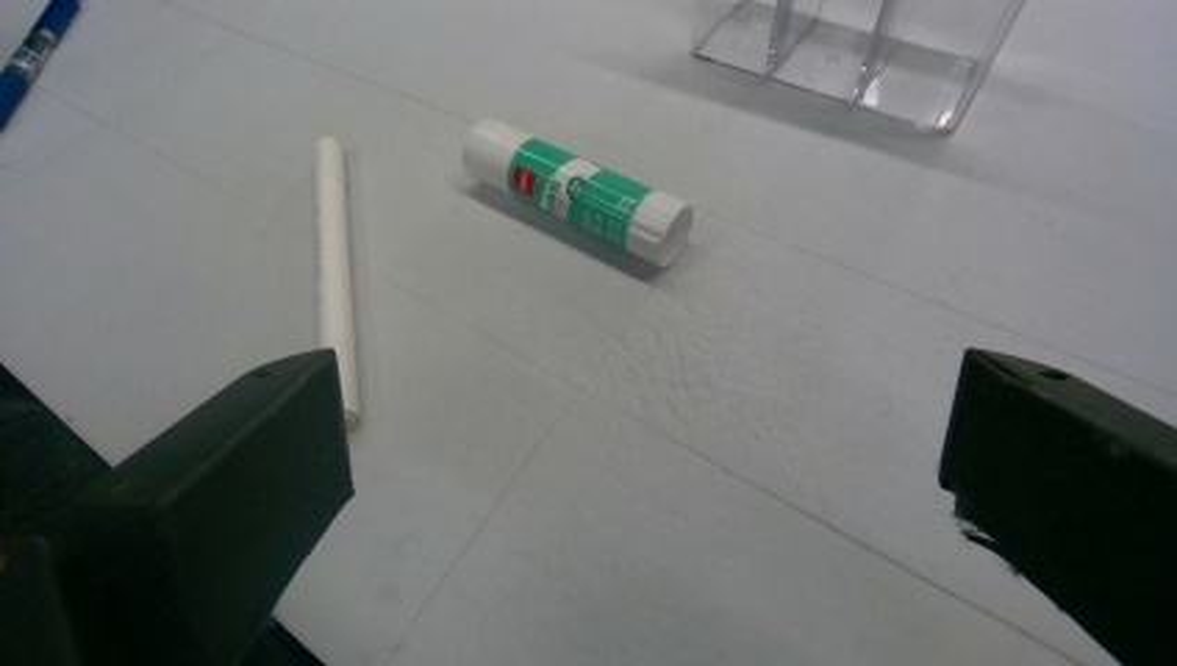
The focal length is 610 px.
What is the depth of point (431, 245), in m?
0.248
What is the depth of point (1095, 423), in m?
0.068
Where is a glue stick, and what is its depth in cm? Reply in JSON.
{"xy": [598, 201], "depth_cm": 22.2}
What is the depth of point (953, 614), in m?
0.161
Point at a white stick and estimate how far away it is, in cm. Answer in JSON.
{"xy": [337, 317], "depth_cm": 22.0}
